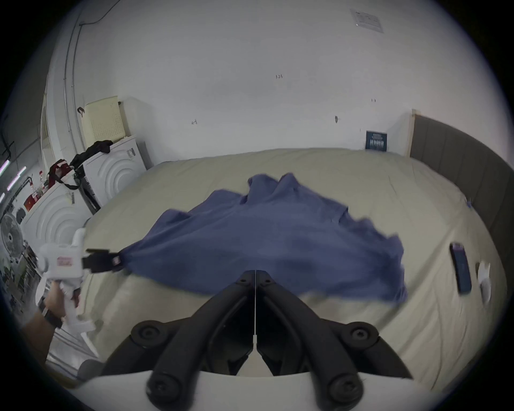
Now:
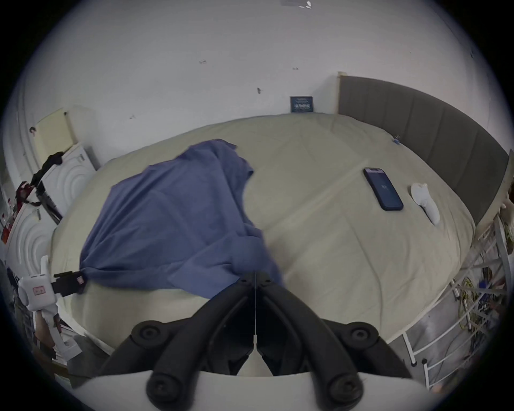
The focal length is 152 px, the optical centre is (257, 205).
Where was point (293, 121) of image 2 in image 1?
[375, 162]
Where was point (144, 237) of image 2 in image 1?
hidden
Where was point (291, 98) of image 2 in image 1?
[367, 133]
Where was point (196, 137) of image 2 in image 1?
[271, 162]
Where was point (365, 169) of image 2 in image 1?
[451, 244]
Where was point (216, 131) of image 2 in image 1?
[294, 160]
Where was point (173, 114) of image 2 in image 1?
[241, 129]
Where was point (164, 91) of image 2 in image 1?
[234, 101]
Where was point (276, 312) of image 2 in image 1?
on the gripper
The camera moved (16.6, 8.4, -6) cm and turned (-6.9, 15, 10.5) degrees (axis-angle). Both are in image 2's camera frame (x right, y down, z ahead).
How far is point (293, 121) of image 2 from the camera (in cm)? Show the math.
Match in image 1: (375, 162)
Lens distortion: too large to triangulate
Depth ≈ 73.0 cm
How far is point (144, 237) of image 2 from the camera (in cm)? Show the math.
Match in image 1: hidden, so can't triangulate
Depth ≈ 27.9 cm
